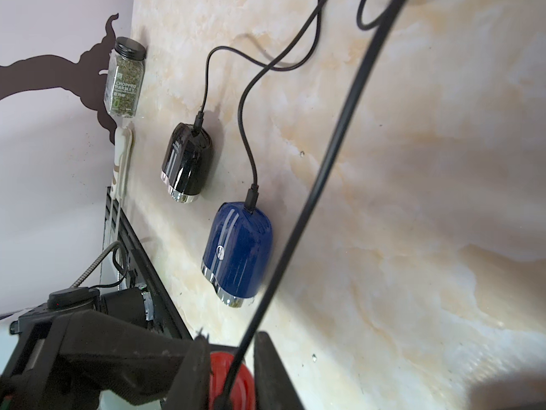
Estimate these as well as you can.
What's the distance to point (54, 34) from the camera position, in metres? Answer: 0.419 m
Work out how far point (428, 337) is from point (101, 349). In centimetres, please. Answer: 15.1 cm
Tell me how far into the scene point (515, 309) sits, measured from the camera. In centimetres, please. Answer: 12.5 cm
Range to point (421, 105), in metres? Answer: 0.142 m
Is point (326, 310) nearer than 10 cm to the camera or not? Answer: Nope
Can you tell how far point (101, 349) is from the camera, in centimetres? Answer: 11.8 cm
